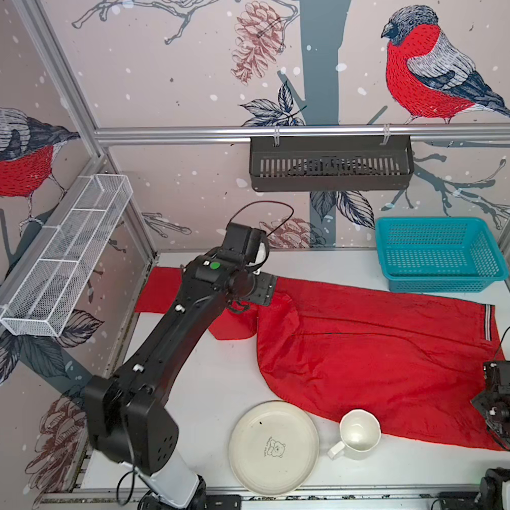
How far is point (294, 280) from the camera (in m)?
1.183
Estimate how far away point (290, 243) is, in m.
1.287
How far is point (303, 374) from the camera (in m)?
0.942
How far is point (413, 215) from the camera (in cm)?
119.7
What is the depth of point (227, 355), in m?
1.009
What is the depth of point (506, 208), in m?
1.171
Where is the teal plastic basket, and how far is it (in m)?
(453, 253), 1.240 m
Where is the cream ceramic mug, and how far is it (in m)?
(360, 430), 0.817 m
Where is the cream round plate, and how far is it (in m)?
(274, 448), 0.832 m
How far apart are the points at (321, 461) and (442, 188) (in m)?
0.838
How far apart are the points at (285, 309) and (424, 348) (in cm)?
37.5
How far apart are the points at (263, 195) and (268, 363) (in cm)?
52.4
